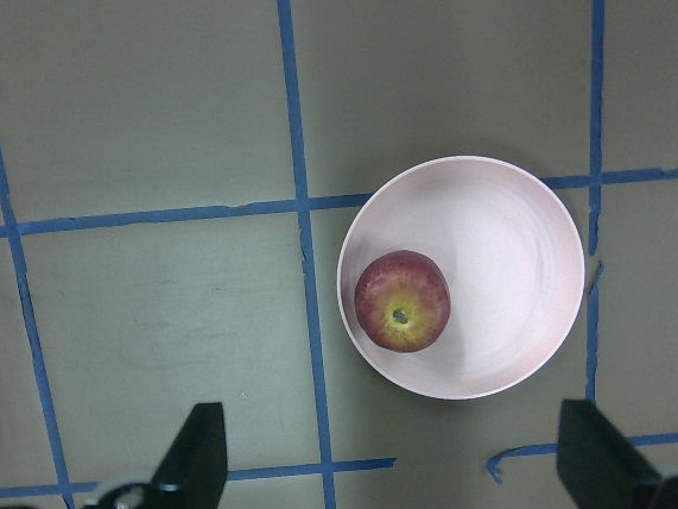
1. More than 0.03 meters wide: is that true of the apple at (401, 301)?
Yes
